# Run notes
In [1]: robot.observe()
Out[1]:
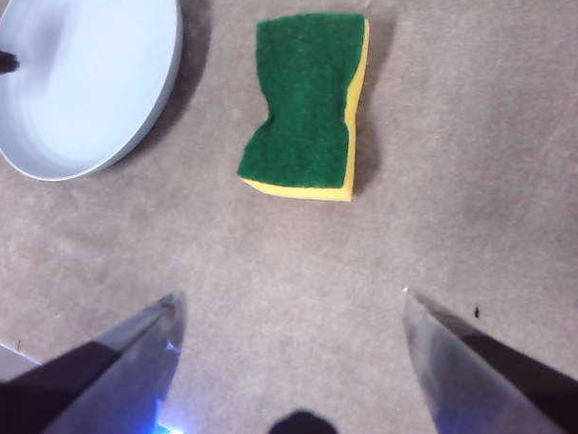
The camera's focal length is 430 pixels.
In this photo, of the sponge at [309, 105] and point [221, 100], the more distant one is point [221, 100].
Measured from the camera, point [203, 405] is 284 mm away.
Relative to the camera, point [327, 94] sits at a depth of 238 mm.
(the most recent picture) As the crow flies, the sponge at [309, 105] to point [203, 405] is 202 mm.
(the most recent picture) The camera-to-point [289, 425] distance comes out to 259 mm.
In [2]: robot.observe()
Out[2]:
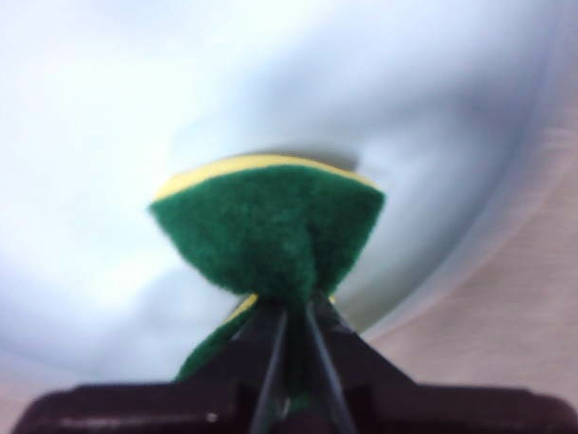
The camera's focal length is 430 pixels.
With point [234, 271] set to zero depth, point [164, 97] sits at 47 mm.
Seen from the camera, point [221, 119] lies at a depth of 189 mm.
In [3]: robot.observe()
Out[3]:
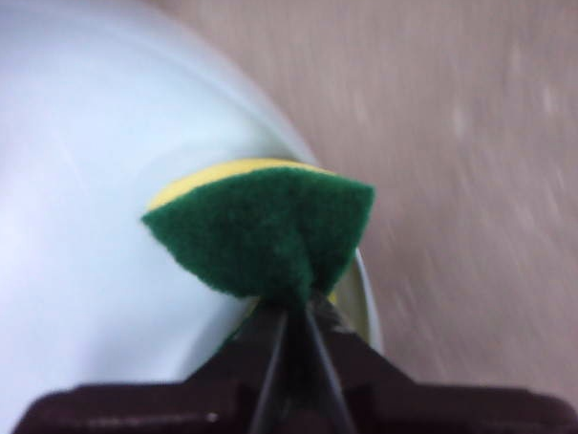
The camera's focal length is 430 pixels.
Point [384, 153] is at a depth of 291 mm.
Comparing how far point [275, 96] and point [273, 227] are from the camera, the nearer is point [273, 227].
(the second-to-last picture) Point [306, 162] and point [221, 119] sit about 42 mm from each other.
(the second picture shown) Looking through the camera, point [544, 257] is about 223 mm away.
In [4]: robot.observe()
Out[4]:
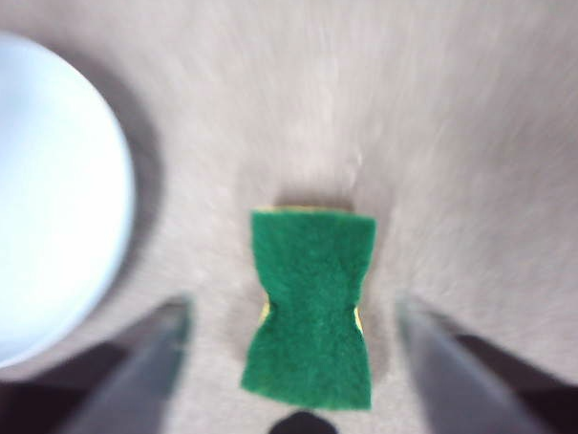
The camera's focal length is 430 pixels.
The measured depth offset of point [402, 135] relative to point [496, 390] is 176 mm.
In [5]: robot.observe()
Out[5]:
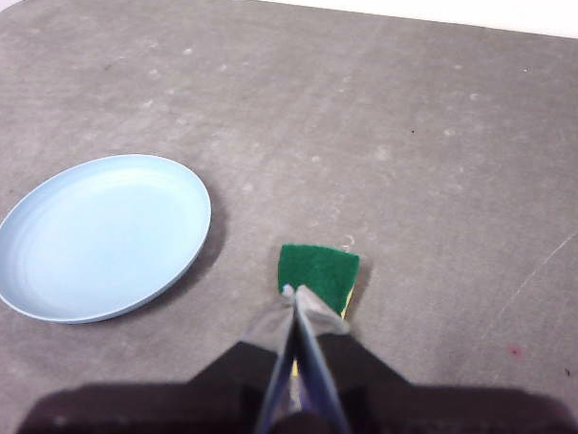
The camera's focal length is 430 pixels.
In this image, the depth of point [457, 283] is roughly 366 mm.
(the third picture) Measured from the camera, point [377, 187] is 282 mm away.
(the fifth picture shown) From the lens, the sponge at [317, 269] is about 343 mm away.
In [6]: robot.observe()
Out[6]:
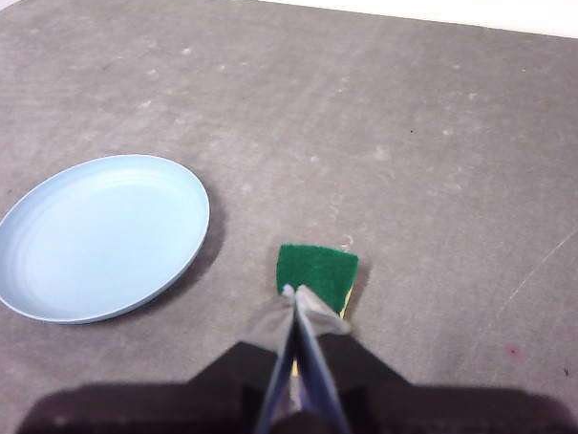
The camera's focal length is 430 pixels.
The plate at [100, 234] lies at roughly 422 mm from the camera.
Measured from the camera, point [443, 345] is 332 mm away.
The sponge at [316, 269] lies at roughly 343 mm from the camera.
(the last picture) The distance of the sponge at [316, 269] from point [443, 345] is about 114 mm.
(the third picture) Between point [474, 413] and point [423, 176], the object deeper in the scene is point [423, 176].
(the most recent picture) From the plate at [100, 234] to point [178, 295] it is 110 mm.
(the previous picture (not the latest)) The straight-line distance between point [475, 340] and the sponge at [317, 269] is 133 mm.
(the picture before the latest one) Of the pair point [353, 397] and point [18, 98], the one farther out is point [18, 98].
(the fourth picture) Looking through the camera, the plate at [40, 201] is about 275 mm away.
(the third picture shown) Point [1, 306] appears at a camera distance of 213 mm.
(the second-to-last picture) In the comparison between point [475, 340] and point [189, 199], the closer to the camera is point [475, 340].
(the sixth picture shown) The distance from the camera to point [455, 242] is 394 mm.
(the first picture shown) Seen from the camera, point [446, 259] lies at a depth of 233 mm.
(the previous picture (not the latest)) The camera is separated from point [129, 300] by 370 mm.
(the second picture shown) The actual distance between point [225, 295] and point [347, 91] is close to 109 mm.
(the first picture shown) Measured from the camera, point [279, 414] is 262 mm away.
